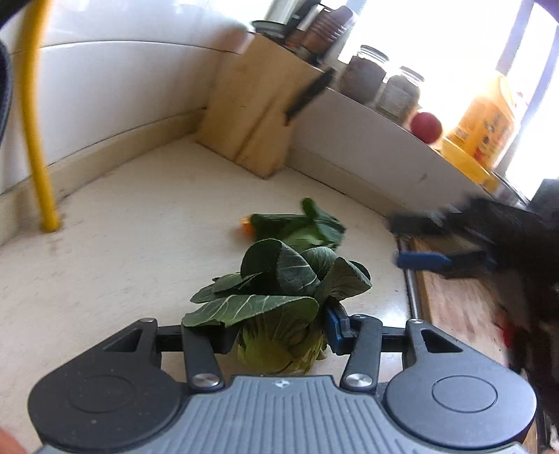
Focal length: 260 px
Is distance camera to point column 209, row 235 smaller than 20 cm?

No

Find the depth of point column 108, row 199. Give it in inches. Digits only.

10.0

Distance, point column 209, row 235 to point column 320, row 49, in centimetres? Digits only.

30.2

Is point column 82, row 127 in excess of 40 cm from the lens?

No

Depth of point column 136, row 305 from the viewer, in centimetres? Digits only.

18.3

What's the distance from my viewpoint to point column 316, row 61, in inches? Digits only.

12.5

